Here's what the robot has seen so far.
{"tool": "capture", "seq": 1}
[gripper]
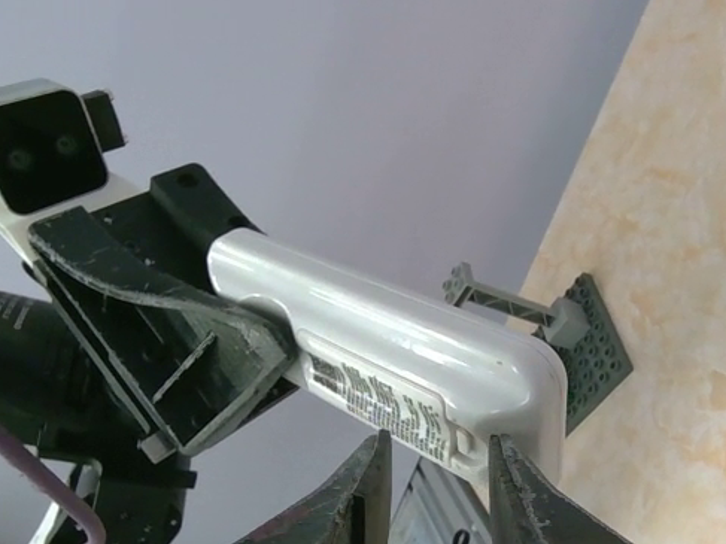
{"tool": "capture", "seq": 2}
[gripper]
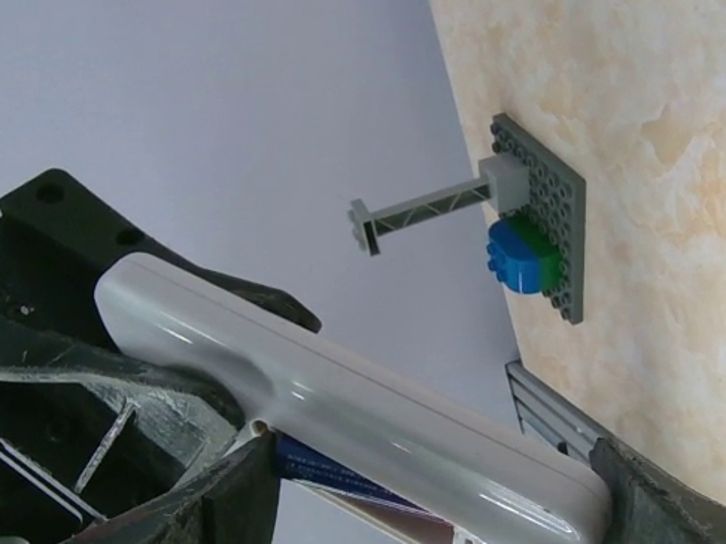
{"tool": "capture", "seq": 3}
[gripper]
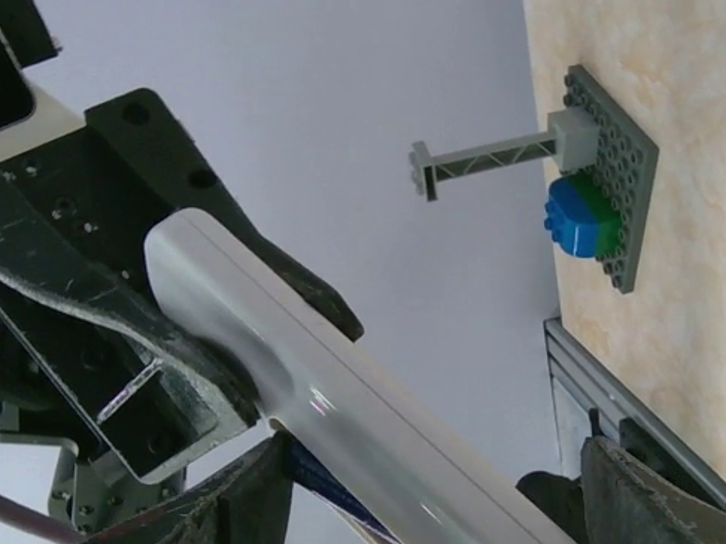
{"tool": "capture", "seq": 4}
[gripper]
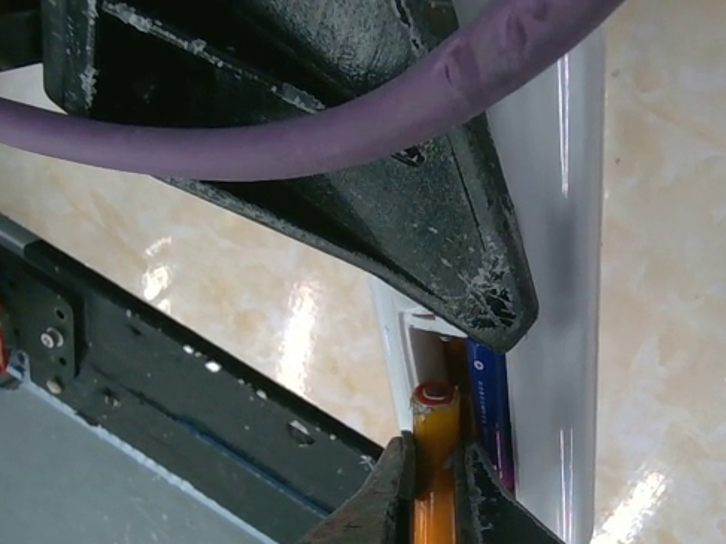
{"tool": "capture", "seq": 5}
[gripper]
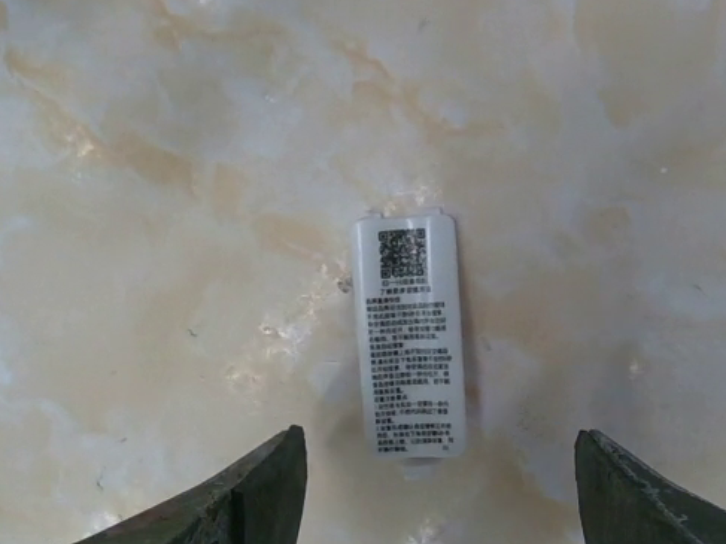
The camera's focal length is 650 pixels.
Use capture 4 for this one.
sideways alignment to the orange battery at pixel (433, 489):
1 mm left
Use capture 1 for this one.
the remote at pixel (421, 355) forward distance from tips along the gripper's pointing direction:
22 mm
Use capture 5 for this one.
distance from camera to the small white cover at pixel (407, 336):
152 mm
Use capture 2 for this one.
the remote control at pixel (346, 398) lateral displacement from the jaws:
18 mm left
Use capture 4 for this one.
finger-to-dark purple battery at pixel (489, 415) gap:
20 mm
